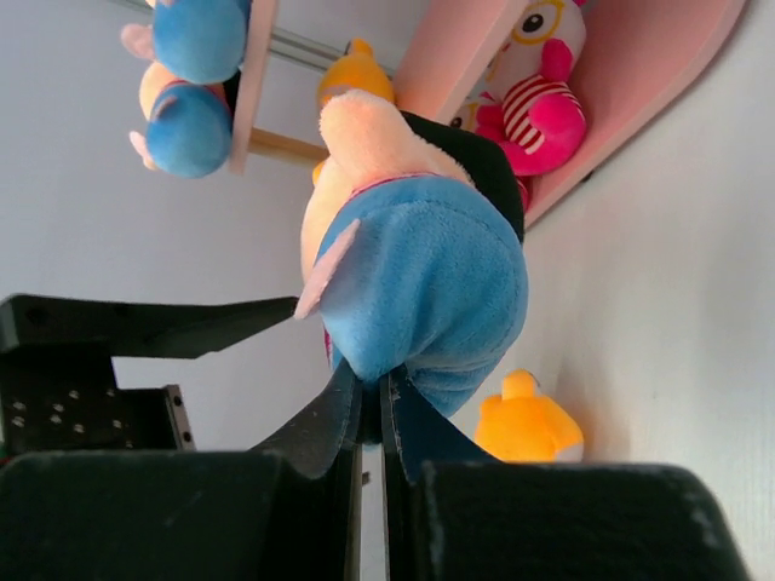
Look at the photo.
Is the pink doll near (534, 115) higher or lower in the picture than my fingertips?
Higher.

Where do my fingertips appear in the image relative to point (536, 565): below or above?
Above.

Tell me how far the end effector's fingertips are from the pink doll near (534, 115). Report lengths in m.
0.386 m.

